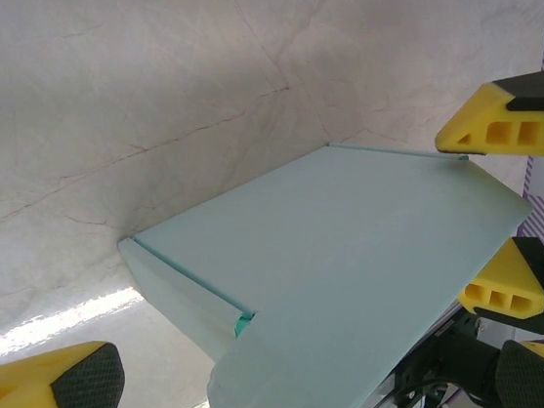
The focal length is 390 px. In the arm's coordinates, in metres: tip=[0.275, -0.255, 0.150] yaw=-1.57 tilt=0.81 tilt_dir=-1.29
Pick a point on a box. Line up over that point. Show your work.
Box: at (332, 274)
Spot straight below the gripper: (160, 273)
Error right in the picture ~ 0.036 m
Error up in the picture ~ 0.005 m
Picture right, in the arm's axes = (cos(yaw), sin(yaw)) = (cos(-1.57), sin(-1.57)) = (0.001, -1.000)
Picture up, in the arm's axes = (-sin(yaw), cos(yaw)) = (1.000, 0.001)
Move = error right * picture right + error up * picture up = 0.036 * (0.001, -1.000) + 0.005 * (1.000, 0.001) = (0.005, -0.036) m
New position = tip + move = (0.275, -0.255) + (0.005, -0.036) = (0.280, -0.291) m
Length of the move = sqrt(0.005**2 + (-0.036)**2) = 0.036 m
Lined up already (within 0.02 m)? 0.036 >= 0.02, so no
